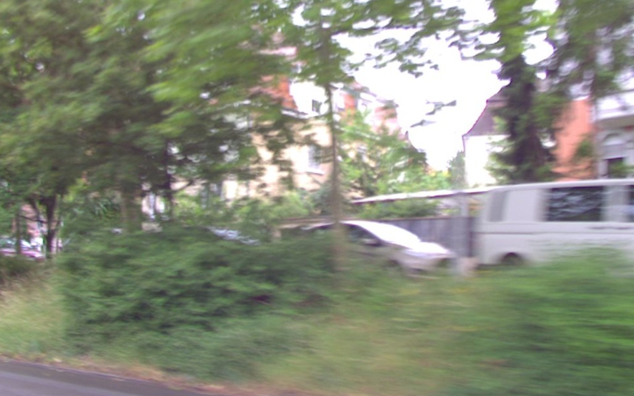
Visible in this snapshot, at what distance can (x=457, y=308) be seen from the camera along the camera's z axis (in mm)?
9554

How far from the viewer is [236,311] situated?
1085 centimetres

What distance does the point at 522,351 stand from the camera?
25.1 feet

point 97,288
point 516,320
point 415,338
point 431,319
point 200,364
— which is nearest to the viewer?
point 516,320

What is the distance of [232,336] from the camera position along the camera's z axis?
10.3 meters

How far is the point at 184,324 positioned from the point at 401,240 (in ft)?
13.4

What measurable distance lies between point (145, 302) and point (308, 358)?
3.93 meters

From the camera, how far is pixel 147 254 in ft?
40.5

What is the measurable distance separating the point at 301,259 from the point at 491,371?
169 inches

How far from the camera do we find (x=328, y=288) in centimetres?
1162

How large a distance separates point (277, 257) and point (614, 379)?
6524 millimetres

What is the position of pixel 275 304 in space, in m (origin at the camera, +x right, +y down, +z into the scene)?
(-0.71, 1.76, 11.04)

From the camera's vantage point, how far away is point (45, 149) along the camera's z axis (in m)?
13.7

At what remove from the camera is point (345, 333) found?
9939mm

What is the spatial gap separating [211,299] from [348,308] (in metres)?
2.53

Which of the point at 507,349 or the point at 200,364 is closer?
the point at 507,349

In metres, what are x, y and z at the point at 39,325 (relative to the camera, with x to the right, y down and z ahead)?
(-6.40, 2.86, 14.88)

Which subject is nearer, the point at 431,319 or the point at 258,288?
the point at 431,319

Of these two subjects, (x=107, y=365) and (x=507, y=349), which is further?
(x=107, y=365)

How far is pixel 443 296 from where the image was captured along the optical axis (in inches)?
372

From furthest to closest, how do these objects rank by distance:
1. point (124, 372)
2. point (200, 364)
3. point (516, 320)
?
point (124, 372), point (200, 364), point (516, 320)

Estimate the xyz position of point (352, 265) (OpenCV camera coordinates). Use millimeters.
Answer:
(635, 1200, 11775)

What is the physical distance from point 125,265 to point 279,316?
3.71m
